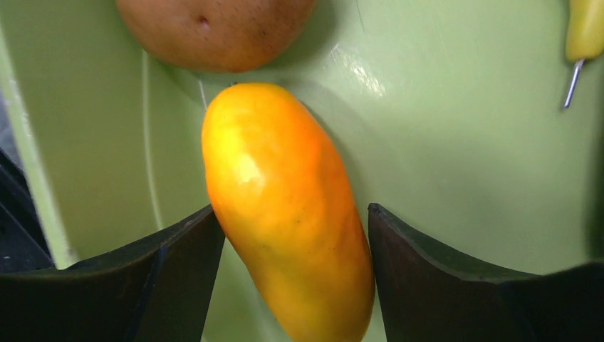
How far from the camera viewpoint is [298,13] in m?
0.12

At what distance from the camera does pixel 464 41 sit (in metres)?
0.14

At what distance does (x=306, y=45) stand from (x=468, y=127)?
88 mm

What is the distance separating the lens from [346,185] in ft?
0.42

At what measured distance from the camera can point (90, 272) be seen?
0.06 m

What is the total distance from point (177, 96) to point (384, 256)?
13.1cm

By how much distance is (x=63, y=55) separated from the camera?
0.12m

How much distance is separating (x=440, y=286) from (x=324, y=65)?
0.393 ft

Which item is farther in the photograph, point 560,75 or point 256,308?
point 256,308

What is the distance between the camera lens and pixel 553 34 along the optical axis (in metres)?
0.13

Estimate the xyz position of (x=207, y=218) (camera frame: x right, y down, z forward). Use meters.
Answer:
(-0.039, 0.019, 0.119)

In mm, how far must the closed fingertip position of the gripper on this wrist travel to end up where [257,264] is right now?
40

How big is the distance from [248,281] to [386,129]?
11.7 cm

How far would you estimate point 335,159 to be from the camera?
0.416ft

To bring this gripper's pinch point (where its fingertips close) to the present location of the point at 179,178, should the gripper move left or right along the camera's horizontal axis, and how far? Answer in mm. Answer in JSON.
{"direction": "left", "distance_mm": 60}

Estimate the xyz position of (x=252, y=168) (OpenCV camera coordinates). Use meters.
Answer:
(-0.019, 0.000, 0.106)

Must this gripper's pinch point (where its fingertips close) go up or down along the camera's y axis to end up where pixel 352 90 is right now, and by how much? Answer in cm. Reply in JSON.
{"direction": "up", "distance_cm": 5.8}

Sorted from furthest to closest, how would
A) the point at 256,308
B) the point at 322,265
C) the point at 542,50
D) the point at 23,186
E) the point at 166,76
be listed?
the point at 23,186
the point at 256,308
the point at 166,76
the point at 542,50
the point at 322,265

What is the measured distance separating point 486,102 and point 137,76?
0.16 meters

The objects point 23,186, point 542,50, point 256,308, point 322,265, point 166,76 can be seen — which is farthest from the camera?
point 23,186

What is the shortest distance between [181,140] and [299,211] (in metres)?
0.09

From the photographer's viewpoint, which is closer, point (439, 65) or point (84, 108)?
point (84, 108)

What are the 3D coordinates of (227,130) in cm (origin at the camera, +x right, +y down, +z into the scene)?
(-2.9, -1.4, 11.1)

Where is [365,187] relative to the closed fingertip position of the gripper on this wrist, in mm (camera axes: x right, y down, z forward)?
(35, -9, 10)

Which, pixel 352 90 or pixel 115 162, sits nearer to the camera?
pixel 115 162

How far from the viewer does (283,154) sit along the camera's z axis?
109 mm

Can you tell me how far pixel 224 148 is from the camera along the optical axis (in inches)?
4.32
